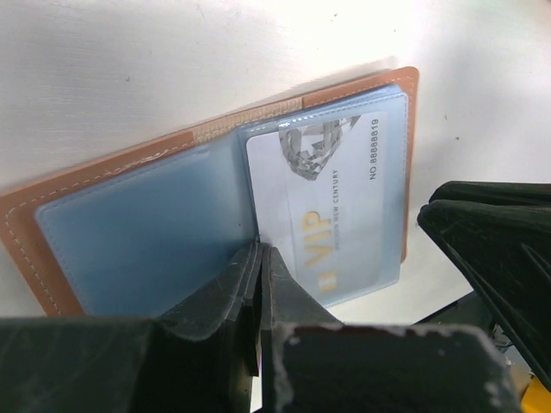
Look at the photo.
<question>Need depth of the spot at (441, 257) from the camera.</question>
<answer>Close to 27.2cm.</answer>
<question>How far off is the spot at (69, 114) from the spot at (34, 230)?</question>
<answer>It comes to 3.3cm.</answer>
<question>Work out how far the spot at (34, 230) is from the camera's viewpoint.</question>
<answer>It's roughly 10.1cm from the lens.</answer>
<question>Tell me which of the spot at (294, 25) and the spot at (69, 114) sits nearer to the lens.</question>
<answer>The spot at (69, 114), by the look of it.</answer>
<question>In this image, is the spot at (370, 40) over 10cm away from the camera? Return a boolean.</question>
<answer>true</answer>
